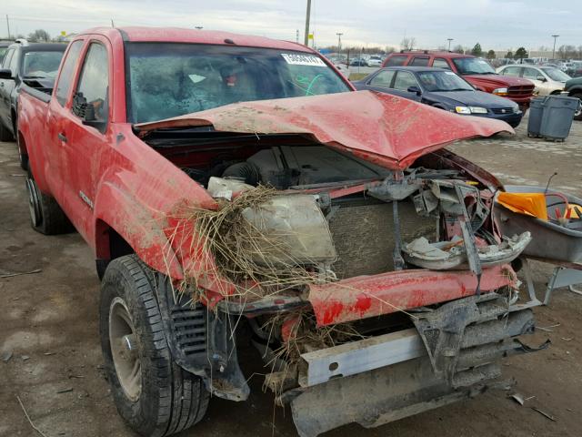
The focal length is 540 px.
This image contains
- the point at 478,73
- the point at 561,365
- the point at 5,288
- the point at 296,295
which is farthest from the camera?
the point at 478,73

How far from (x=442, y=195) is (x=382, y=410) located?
1071 millimetres

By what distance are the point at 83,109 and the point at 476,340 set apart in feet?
9.05

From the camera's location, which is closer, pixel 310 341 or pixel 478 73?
pixel 310 341

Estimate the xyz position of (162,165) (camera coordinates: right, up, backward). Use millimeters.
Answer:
(-625, 258, -2627)

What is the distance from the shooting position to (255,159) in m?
3.37

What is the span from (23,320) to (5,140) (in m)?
8.07

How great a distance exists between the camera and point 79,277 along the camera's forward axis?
4.64 metres

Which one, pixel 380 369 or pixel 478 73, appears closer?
pixel 380 369

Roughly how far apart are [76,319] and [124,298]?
5.20 feet

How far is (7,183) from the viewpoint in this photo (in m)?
7.52

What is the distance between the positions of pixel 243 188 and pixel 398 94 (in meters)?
10.9

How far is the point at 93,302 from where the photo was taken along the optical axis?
4191 millimetres

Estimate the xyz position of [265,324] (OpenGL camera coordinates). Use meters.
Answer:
(-0.11, -0.46, -2.34)

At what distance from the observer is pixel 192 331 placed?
91.6 inches

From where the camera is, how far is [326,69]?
449 cm

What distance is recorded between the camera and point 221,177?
3361 mm

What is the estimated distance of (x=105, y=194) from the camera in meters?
2.94

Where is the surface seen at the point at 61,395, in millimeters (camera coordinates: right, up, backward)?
(-1300, -1001, -3061)

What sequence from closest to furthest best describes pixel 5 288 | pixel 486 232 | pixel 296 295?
pixel 296 295, pixel 486 232, pixel 5 288

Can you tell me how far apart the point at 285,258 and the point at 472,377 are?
3.40 ft

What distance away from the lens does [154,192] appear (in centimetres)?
255
